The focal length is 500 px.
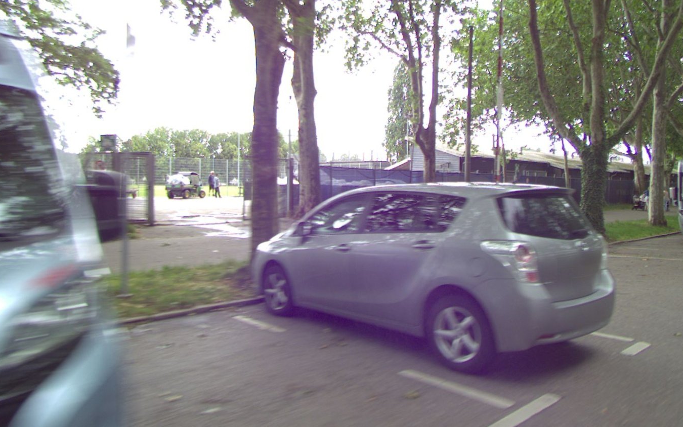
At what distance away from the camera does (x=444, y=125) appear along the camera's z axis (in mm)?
29558

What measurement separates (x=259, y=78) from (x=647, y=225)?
20423 millimetres

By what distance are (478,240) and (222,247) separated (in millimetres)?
8175

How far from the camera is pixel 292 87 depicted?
1854cm

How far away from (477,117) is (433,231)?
25852mm

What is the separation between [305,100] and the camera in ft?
57.7

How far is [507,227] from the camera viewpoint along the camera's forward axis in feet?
13.7

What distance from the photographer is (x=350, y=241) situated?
5.41 metres

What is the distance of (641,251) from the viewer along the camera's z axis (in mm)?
13858

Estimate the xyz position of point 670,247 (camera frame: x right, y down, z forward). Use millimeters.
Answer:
(9252, 906, 14875)

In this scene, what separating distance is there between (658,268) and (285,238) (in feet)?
27.3

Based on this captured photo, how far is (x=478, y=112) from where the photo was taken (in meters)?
26.3

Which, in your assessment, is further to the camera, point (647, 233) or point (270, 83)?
point (647, 233)

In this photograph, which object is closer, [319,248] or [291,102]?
[319,248]

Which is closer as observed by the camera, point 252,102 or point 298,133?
point 252,102

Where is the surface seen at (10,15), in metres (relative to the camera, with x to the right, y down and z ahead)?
(-2.08, -1.19, 2.97)

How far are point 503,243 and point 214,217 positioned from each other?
1544 centimetres

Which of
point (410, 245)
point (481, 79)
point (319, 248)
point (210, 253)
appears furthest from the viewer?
point (481, 79)

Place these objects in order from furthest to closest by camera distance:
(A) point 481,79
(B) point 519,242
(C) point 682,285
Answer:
(A) point 481,79 → (C) point 682,285 → (B) point 519,242

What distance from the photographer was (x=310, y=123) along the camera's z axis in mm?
17713

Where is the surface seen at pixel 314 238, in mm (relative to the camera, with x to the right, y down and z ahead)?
(-321, 276, 5914)

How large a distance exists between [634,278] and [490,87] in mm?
23695

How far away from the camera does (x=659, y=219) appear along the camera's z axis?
23.0m
